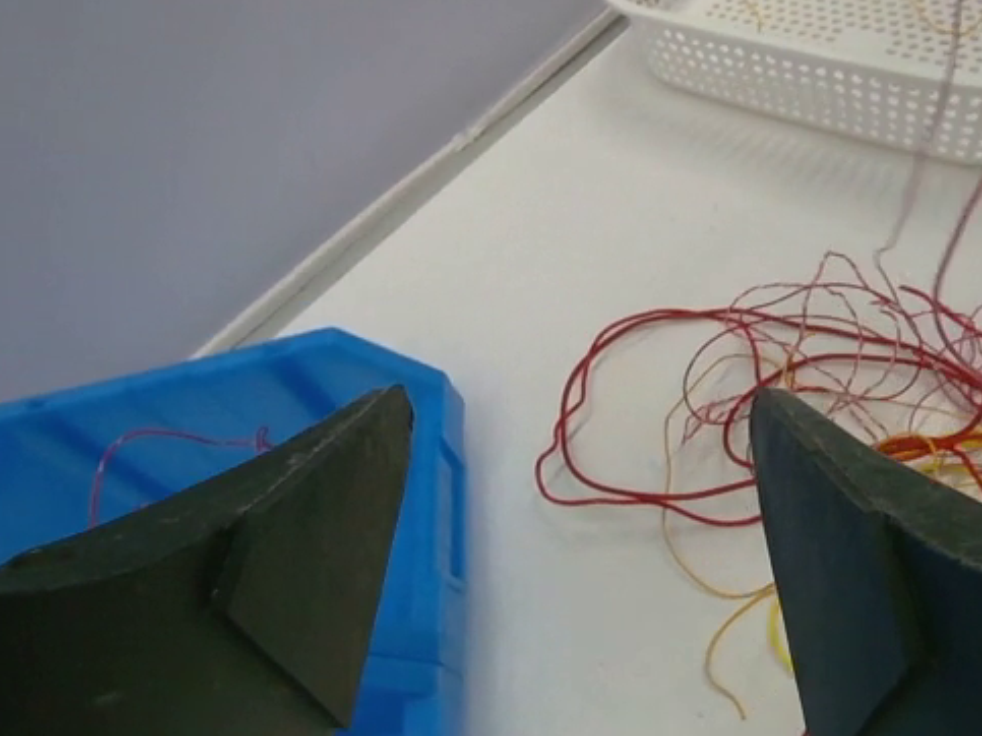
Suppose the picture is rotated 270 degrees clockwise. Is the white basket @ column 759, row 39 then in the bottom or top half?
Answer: Top
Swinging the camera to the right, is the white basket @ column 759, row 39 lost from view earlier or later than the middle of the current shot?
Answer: Later
